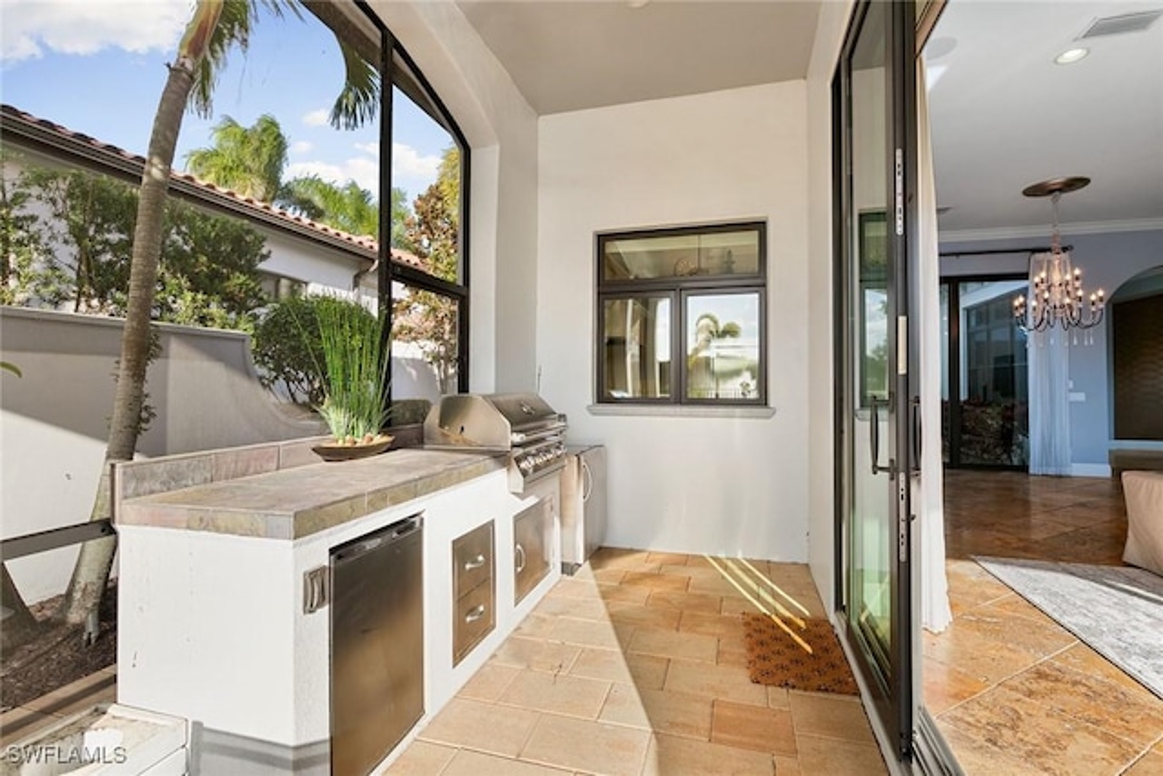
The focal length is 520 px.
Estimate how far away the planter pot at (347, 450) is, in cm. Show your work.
Endpoints: (311, 450), (392, 443)
True size: about 34.5 cm
Apparent size = sqrt((392 - 311)^2 + (450 - 443)^2) = 81 px
Depth = focal length * true size / apparent size = 520 * 34.5 / 81 = 221.5 cm
